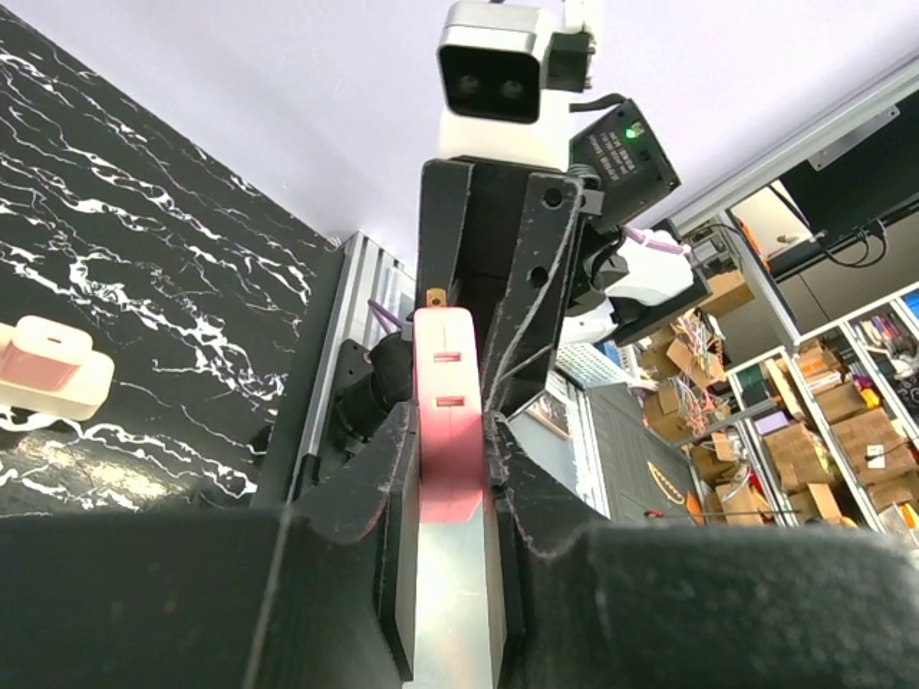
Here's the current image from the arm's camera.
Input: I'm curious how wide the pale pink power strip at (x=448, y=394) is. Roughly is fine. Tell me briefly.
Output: Somewhere near 16 mm.
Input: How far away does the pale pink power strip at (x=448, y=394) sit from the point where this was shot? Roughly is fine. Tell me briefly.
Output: Maybe 144 mm.
